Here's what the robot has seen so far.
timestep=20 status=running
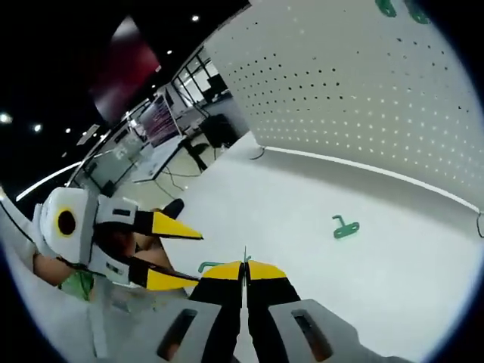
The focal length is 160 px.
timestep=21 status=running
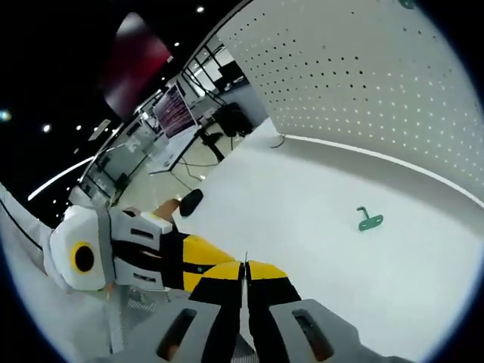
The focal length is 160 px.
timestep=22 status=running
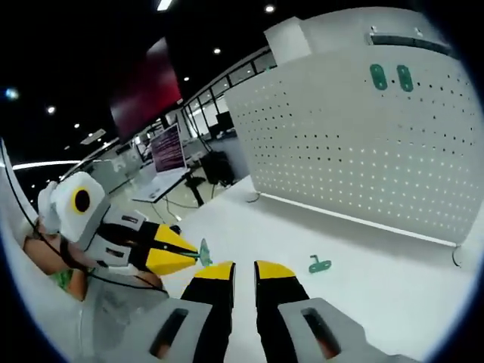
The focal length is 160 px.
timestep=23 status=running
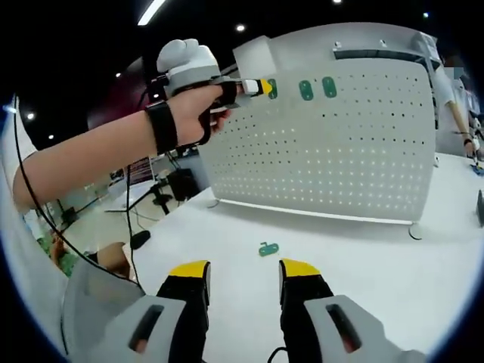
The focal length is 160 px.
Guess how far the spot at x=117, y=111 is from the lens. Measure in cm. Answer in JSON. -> {"value_cm": 226.3}
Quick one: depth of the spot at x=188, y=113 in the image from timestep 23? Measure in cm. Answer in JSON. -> {"value_cm": 15.2}
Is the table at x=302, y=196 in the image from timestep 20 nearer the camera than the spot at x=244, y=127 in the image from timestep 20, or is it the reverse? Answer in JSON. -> {"value": "table at x=302, y=196 in the image from timestep 20"}
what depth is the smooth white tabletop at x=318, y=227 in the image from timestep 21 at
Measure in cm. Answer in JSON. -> {"value_cm": 24.4}
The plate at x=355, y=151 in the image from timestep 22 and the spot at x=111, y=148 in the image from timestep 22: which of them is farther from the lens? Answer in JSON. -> {"value": "spot at x=111, y=148 in the image from timestep 22"}
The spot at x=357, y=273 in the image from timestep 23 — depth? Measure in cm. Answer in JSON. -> {"value_cm": 20.7}
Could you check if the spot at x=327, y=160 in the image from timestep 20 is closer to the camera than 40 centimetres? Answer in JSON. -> {"value": true}
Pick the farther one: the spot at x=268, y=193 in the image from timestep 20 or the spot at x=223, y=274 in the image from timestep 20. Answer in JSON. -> {"value": "spot at x=268, y=193 in the image from timestep 20"}
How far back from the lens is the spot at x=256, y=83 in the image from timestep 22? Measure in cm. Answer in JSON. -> {"value_cm": 33.6}
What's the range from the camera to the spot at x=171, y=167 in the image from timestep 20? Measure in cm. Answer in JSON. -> {"value_cm": 332.4}
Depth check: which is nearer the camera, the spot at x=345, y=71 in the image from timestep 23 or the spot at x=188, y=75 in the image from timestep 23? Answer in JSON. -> {"value": "spot at x=188, y=75 in the image from timestep 23"}
